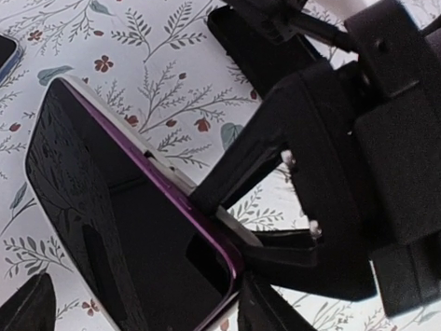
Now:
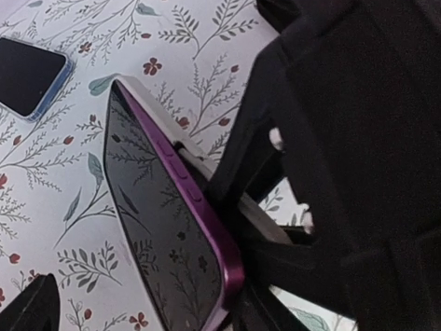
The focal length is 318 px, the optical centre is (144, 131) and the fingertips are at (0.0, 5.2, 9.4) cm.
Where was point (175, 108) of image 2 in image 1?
[125, 106]
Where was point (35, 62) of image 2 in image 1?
out of view
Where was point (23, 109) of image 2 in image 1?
out of view
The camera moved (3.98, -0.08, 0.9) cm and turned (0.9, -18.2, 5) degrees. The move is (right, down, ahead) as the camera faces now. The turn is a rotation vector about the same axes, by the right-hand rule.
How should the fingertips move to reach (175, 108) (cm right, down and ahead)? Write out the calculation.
Same point in image 1: (125, 106)
Lens distortion: small
Corrected for the turn = (125, 106) rotated by (-0.9, 18.2, -5) degrees = (226, 108)
Disparity in x = 226 − 175 = 51 px
Pixels from centre = 226 − 144 = 82 px
Depth = (focal length × move right − pixels from centre × move ahead) ÷ disparity = (318 × 3.98 − 82 × 0.9) ÷ 51 = (1265.64 − 73.8) ÷ 51 = 1191.84 ÷ 51 = 23.4 cm
Right of the camera = (x − centre x) × depth ÷ focal length = (175 − 144) × 23.4 ÷ 318 = 2.3 cm
Down from the camera = (y − centre y) × depth ÷ focal length = (108 − 131) × 23.4 ÷ 318 = -1.7 cm
From the fingertips = (right, down, depth) − fingertips = (2.3, -1.7, 23.4) − (0.0, 5.2, 9.4) = (2.3, -6.9, 14.0) cm
If I closed now, would that point be between the fingertips? no
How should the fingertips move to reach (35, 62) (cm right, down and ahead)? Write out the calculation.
Same point in image 1: out of view, so can't triangulate
Depth by eye ≈ 30.3 cm
Right of the camera ≈ -10.9 cm
Down from the camera ≈ -6.9 cm
From the fingertips = (right, down, depth) − fingertips = (-10.9, -6.9, 30.3) − (0.0, 5.2, 9.4) = (-10.9, -12.1, 20.9) cm
If I closed now, would that point be between the fingertips? no
